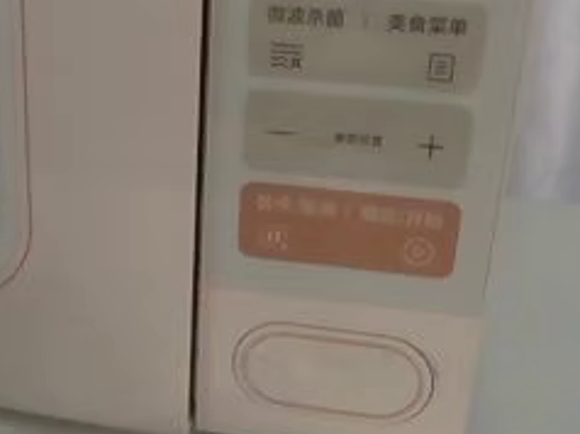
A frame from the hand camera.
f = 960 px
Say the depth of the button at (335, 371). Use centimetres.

27.8 cm

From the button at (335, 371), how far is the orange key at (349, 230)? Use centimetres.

4.6 cm

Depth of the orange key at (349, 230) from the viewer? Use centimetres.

26.0 cm

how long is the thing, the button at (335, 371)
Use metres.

0.057 m

